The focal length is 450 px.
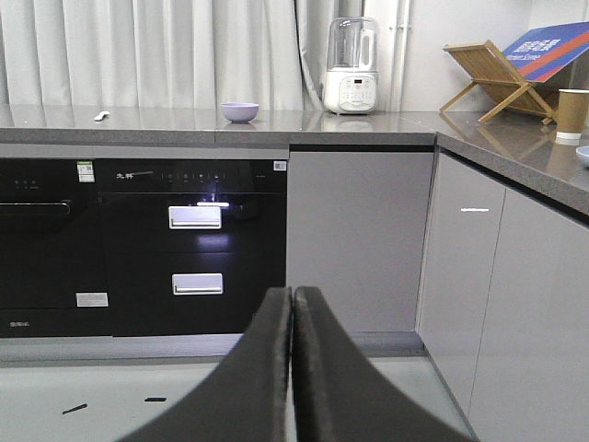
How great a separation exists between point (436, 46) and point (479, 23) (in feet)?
0.59

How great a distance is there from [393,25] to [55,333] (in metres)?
1.66

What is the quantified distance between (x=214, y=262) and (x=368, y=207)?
529mm

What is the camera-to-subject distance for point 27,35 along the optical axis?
5.651ft

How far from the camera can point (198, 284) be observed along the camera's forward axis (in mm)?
1519

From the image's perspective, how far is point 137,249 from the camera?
1463 millimetres

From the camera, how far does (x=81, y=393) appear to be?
4.870 feet

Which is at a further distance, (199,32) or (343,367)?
(199,32)

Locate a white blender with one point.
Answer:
(350, 67)

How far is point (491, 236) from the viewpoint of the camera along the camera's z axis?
1109 millimetres

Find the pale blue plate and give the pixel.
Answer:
(582, 155)

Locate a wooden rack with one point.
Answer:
(502, 77)

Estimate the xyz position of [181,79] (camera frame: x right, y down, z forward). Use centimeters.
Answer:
(-46.1, -51.6, 188.0)

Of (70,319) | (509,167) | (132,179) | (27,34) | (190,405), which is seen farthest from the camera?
(27,34)

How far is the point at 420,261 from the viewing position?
5.089 ft

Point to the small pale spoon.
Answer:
(102, 116)

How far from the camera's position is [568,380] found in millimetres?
842

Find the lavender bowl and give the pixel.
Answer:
(240, 110)

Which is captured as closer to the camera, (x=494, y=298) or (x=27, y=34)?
(x=494, y=298)

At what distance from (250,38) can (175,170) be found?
0.74 m

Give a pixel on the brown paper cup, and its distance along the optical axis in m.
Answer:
[572,112], 1.132 m

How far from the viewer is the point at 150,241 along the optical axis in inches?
57.47

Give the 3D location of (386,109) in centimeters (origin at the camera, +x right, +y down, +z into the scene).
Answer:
(37.8, -40.4, 191.2)
